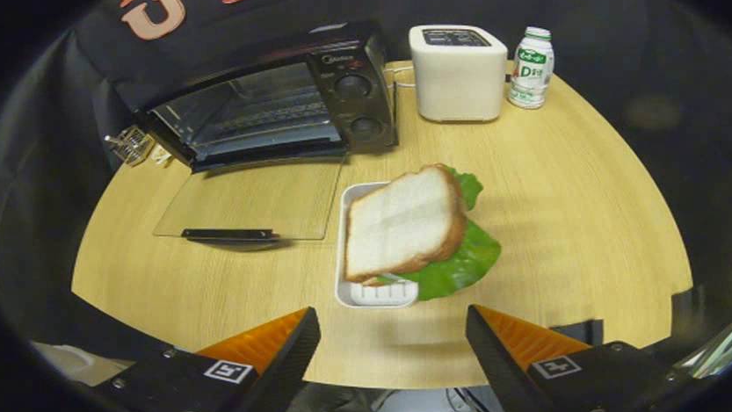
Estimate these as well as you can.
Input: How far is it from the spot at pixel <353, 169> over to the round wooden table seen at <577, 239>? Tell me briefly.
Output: It's about 305 mm.
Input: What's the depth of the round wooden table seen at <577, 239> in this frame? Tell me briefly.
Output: 263 mm from the camera.
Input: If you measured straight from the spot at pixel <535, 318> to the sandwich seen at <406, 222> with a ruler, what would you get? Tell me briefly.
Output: It comes to 178 mm.
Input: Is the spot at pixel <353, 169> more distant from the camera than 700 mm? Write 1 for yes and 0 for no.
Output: 0
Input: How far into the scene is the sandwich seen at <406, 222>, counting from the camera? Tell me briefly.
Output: 219 mm, roughly.
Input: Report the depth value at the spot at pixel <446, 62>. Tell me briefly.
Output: Estimated at 313 mm.
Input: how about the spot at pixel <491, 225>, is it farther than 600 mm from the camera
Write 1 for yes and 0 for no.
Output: 0
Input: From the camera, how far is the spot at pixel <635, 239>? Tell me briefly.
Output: It's 238 mm away.
